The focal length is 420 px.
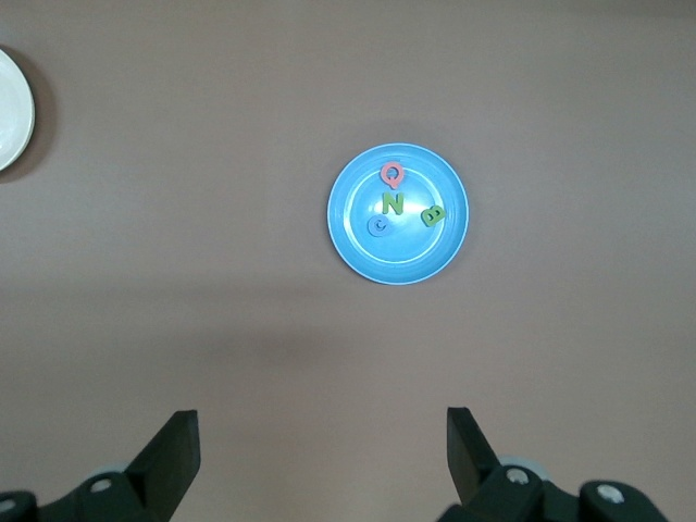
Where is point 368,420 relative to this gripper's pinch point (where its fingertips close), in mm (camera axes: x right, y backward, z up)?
(37, -470, -178)

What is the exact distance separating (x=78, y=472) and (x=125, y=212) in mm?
408

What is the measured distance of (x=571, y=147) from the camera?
0.606m

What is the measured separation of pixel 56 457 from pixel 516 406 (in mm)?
708

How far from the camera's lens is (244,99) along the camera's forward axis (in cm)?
60.3

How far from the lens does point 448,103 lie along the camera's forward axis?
602mm

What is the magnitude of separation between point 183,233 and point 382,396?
1.252 feet

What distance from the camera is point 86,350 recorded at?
62.9 centimetres

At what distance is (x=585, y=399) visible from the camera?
63.0 centimetres

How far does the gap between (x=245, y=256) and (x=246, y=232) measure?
0.035 meters

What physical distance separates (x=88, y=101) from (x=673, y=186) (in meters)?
0.861

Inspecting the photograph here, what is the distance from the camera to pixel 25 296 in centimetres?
62.4

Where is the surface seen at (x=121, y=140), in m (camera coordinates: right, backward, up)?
(-0.334, -0.608, 0.177)

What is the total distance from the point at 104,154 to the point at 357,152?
1.208 ft

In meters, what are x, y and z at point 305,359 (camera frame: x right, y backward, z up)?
(-0.068, -0.628, -0.144)

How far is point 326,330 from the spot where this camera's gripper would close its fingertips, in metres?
0.464

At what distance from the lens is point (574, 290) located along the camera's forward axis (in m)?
0.620

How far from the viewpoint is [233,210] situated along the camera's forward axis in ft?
2.014

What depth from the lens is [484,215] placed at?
0.613 m

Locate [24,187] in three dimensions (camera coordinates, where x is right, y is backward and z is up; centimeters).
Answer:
(-48.0, -61.3, 11.1)

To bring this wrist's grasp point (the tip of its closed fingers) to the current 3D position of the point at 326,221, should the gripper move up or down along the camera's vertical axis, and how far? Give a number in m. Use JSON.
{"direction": "up", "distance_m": 0.120}

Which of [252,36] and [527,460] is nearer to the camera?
[252,36]

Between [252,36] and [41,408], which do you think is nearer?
[252,36]

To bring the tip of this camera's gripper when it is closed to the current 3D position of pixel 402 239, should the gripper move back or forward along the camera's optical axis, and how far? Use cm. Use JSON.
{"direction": "forward", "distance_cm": 44.5}
